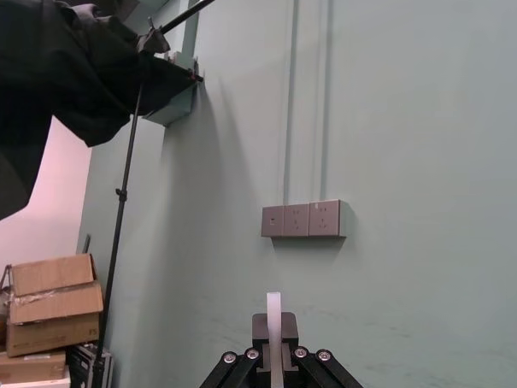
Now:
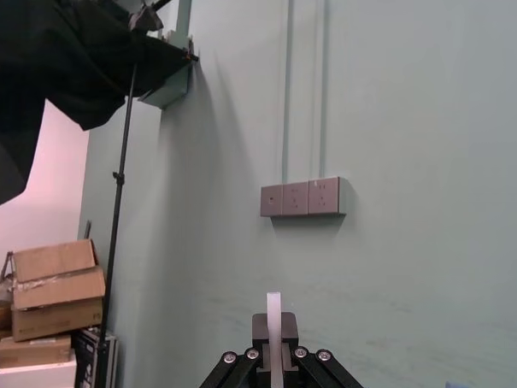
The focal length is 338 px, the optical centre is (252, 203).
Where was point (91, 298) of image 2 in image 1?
[88, 314]
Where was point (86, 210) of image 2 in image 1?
[86, 225]
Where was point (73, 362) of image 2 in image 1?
[66, 379]
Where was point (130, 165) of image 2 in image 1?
[132, 182]
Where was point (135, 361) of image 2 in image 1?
[130, 380]
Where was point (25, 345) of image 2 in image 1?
[18, 361]
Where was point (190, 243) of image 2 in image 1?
[190, 261]
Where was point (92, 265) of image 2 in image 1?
[91, 280]
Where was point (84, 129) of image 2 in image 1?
[88, 145]
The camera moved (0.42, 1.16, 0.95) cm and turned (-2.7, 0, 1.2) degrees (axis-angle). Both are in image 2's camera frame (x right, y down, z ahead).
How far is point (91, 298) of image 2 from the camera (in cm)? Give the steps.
Match in image 1: (88, 314)
Lens distortion: small
Corrected for the turn = (88, 314) rotated by (2.7, 0, -1.2) degrees = (93, 300)
Shift in x = 93 - 91 = 2 px, too small to triangulate
Estimated depth ≈ 173.3 cm
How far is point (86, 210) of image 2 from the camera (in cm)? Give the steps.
Match in image 1: (86, 225)
Lens distortion: small
Corrected for the turn = (86, 225) rotated by (2.7, 0, -1.2) degrees = (87, 213)
Shift in y = 213 - 210 = 3 px, too small to triangulate
Estimated depth ≈ 240.4 cm
